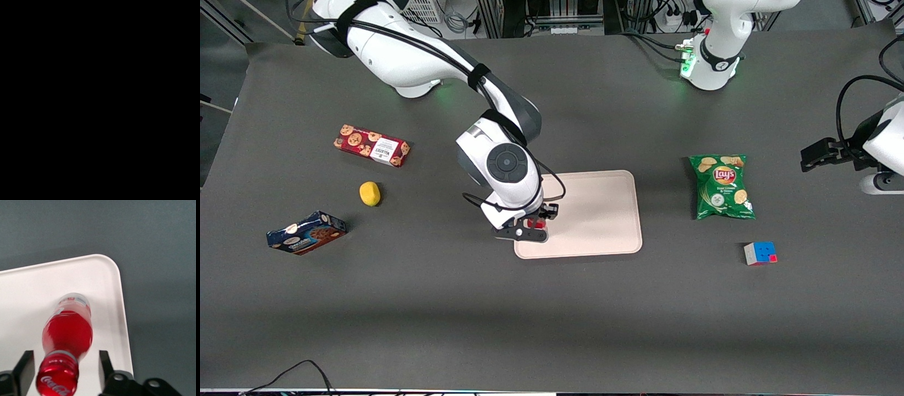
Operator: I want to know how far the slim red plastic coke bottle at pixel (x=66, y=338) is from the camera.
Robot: Roughly 161 mm from the viewpoint.
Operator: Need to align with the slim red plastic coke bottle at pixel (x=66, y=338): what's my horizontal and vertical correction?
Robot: About 2 mm right and 15 mm up.
